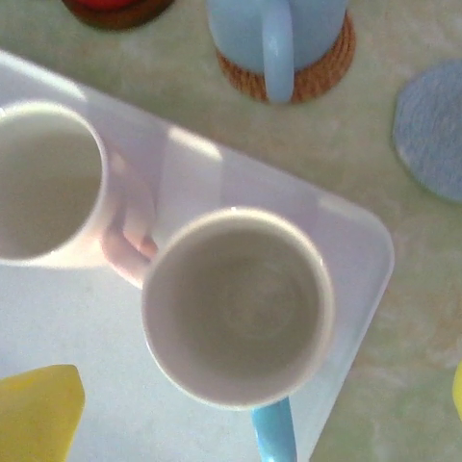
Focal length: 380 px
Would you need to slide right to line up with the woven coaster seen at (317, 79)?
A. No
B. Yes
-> B
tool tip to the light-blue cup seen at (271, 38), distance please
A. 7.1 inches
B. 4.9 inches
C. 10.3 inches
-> A
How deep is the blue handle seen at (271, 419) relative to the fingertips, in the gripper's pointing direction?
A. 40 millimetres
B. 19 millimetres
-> A
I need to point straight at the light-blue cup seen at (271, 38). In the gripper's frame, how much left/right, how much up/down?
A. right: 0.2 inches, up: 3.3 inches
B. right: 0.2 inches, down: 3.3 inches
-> A
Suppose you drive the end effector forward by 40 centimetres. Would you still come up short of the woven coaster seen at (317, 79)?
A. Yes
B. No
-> B
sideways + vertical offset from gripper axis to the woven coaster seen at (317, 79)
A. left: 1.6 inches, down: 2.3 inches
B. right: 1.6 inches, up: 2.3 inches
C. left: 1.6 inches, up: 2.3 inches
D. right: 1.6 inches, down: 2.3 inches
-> B
